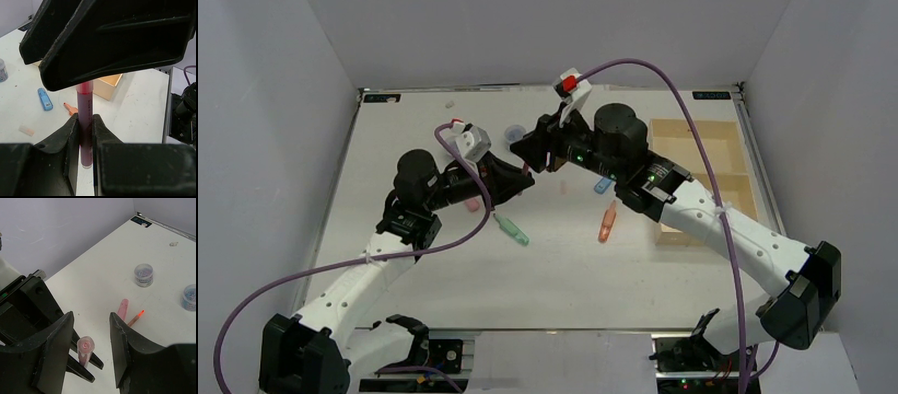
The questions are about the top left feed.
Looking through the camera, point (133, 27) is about 7.9 cm away.
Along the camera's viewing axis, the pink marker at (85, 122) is 12.3 cm out.
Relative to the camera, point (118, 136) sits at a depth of 46.4 cm.
